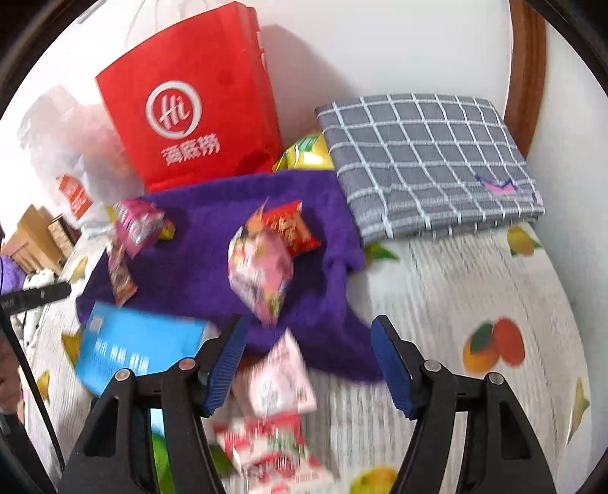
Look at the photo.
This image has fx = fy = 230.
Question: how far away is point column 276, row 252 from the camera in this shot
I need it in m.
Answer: 0.183m

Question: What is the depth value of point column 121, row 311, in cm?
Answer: 15.4cm

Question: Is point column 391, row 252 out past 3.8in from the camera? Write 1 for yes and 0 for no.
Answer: 1

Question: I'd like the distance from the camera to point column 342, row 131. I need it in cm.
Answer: 27.7cm

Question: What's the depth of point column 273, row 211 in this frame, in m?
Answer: 0.253m

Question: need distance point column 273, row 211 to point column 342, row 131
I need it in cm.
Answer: 14.6cm

